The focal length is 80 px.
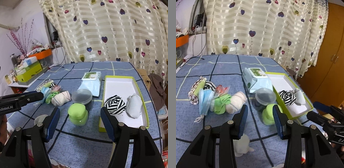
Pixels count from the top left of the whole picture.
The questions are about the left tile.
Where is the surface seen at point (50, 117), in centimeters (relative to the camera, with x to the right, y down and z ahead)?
(-3.7, 3.8, 7.8)

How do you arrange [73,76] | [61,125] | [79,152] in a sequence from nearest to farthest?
[79,152] < [61,125] < [73,76]

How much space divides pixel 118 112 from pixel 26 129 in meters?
0.247

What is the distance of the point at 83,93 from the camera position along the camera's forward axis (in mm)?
275

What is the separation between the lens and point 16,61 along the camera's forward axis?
33.57 inches

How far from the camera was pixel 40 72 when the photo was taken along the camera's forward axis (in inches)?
27.04

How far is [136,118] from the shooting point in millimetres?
202

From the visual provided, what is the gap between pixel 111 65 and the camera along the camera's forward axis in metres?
0.596

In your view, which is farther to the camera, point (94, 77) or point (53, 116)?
point (94, 77)

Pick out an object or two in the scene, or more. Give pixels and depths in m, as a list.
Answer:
- pale grey sock roll (133, 105): 0.204 m
- black-and-white striped sock roll (115, 104): 0.239 m
- green jar (78, 114): 0.202 m

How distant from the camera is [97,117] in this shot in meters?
0.246

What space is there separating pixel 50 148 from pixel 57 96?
19.8 cm

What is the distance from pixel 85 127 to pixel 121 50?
2.318ft

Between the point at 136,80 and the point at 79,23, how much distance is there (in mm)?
640

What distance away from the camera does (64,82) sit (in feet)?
1.551

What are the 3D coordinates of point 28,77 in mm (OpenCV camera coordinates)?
(-517, -66, 621)

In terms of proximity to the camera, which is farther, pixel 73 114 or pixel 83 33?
pixel 83 33

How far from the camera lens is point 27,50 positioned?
0.804 meters
